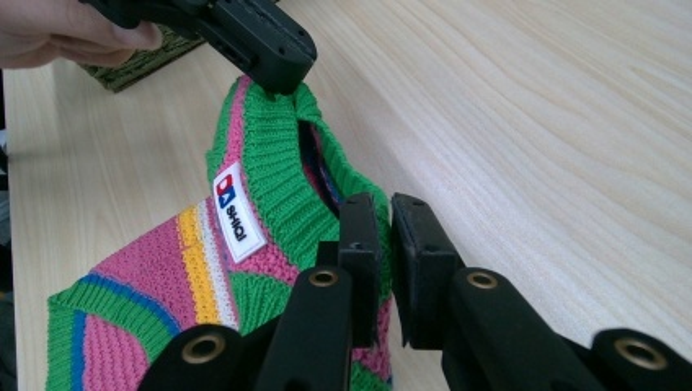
To grasp the label, the gripper must open about 0.5 in.
Measured from the camera, the label is 5.0 in away.
